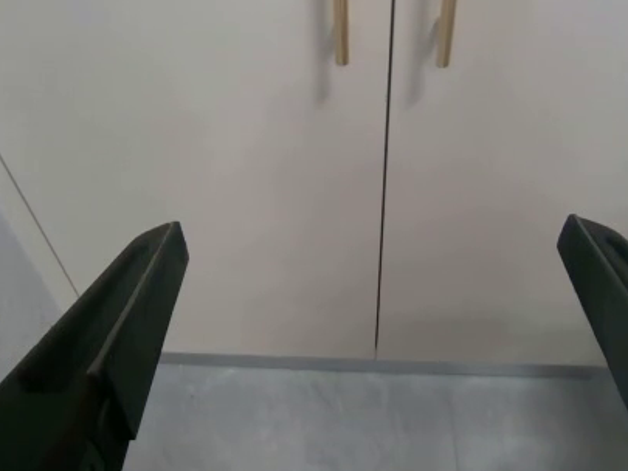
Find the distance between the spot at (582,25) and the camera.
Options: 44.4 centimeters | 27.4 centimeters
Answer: 44.4 centimeters
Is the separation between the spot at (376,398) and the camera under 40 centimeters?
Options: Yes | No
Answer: No
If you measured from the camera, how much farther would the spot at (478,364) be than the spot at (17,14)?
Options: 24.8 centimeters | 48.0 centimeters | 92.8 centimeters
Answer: 24.8 centimeters
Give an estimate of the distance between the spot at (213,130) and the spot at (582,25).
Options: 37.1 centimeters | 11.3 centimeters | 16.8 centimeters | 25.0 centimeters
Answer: 37.1 centimeters
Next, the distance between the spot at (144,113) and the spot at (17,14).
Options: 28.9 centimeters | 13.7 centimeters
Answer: 13.7 centimeters
